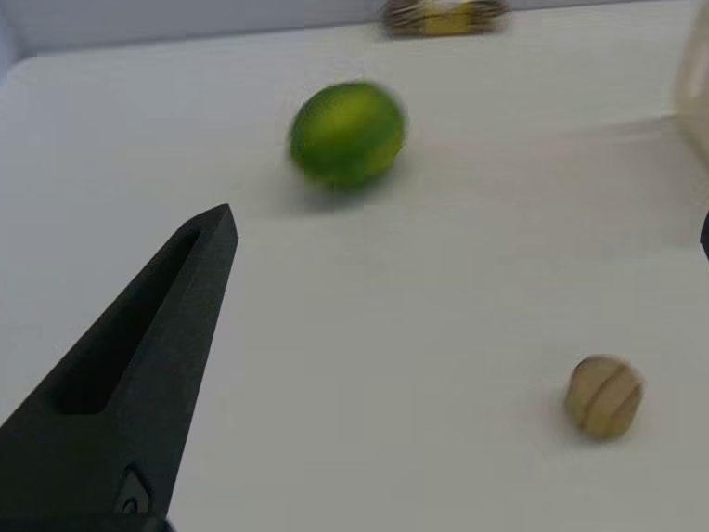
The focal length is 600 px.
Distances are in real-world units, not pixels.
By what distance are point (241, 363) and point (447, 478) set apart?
122mm

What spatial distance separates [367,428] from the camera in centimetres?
28.2

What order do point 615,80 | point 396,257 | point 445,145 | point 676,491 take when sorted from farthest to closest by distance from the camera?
point 615,80 → point 445,145 → point 396,257 → point 676,491

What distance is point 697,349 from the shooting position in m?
0.284

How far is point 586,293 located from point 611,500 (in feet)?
0.382

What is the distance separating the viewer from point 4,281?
38.6 cm

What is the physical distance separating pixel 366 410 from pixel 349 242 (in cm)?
11.8

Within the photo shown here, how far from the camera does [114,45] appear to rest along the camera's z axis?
0.601 metres

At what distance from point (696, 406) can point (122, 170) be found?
402 mm

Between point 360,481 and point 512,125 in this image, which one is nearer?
point 360,481

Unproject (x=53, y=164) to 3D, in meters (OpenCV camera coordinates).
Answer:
(-0.219, -0.075, 0.470)

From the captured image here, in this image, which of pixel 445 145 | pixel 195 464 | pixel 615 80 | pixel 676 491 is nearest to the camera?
pixel 676 491

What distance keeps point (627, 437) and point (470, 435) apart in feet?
0.233

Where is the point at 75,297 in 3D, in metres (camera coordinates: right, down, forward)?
(-0.159, 0.018, 0.369)

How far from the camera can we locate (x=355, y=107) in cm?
36.9

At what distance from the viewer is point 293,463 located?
275 mm

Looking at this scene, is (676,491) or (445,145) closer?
(676,491)

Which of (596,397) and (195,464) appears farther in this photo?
(195,464)

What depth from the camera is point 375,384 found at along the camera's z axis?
29.8 cm

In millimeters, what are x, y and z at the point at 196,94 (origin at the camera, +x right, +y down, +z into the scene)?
(-132, -146, 524)

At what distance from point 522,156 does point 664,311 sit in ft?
0.515

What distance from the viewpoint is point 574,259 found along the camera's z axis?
33.7cm

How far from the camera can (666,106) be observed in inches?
17.11
